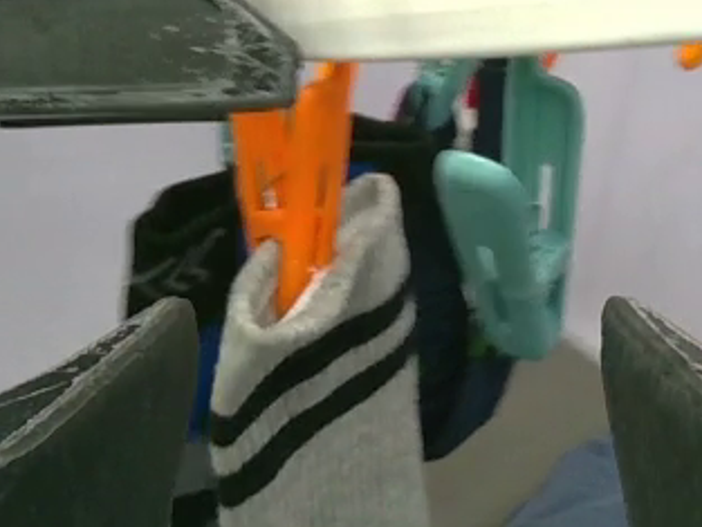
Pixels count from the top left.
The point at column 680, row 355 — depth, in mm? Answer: 115 mm.
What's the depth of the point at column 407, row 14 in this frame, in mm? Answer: 154 mm.
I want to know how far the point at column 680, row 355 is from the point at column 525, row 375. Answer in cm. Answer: 70.5 cm.
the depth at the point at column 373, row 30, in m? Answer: 0.162 m.
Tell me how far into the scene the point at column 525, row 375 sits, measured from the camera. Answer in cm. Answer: 80.5 cm.
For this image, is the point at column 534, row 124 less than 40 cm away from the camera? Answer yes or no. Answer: Yes.
